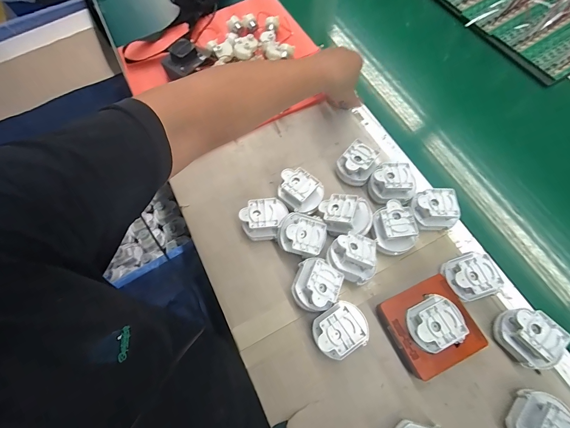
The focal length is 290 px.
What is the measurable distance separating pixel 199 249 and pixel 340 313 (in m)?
0.226

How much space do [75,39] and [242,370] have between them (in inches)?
47.48

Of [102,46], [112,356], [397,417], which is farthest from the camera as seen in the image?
[102,46]

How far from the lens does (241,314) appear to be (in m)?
0.408

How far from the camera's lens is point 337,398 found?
0.364m

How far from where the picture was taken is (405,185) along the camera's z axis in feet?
1.395

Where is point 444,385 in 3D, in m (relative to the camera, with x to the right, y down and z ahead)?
(0.204, 0.219, 0.365)

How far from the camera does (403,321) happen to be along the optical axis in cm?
37.0

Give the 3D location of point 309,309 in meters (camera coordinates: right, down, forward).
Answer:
(0.032, 0.126, 0.380)

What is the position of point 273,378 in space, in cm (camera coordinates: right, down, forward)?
(-1.5, 21.2, 37.0)

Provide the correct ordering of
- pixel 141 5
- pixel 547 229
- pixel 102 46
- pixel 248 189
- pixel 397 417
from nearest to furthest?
pixel 397 417, pixel 248 189, pixel 141 5, pixel 547 229, pixel 102 46

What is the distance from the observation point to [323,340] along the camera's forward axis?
1.135 ft

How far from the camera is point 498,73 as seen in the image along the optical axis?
68.9 cm

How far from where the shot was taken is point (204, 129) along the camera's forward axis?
333 millimetres

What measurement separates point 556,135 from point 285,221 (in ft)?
2.616

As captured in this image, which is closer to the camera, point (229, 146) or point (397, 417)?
point (397, 417)

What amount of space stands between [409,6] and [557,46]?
1.210 ft

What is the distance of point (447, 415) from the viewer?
0.354m

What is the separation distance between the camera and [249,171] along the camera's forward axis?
1.627ft

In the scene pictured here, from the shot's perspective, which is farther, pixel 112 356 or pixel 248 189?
pixel 248 189

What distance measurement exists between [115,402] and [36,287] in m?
0.134

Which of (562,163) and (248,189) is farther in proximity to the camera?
(562,163)

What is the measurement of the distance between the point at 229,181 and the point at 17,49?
1.045m
